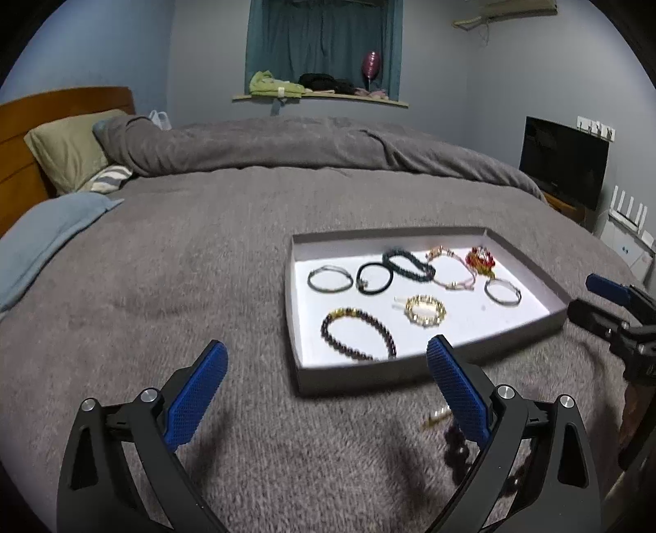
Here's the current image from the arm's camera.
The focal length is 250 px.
Find the distance between point (178, 253) and the camera. I'd estimate 31.0 cm.
the depth at point (374, 60)? Point (374, 60) sits about 194.6 cm away.
how far between point (178, 253) and point (149, 130) approx 86.0 cm
